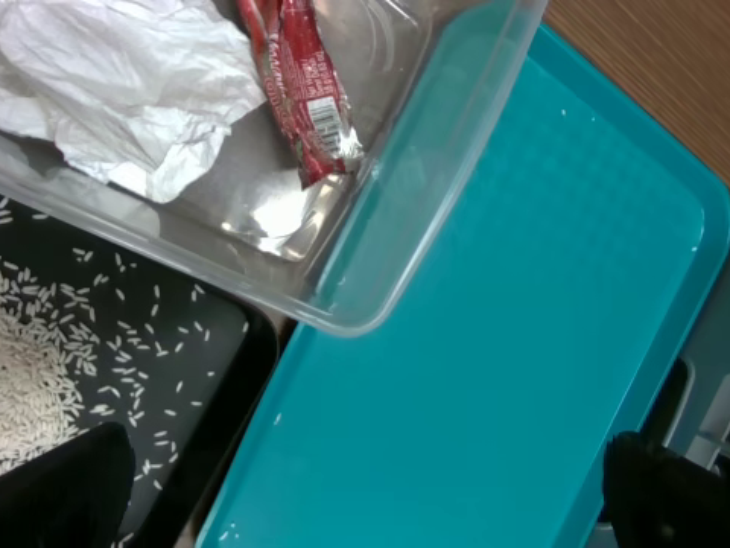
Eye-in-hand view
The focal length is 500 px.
Query: Compared to the surface at <397, 210>, how much farther from the lens is the surface at <523, 460>? Answer in inches.
Result: 5.6 inches.
Query: Work out how far the surface at <260, 157> is from the camera's viewpoint. Answer in inches.
Result: 10.6 inches.
Query: The surface at <568, 195> — depth? Answer in inches.
Result: 13.7 inches.
Query: From this vantage point, how far off is the surface at <312, 264>? Answer in inches.
Result: 11.2 inches.
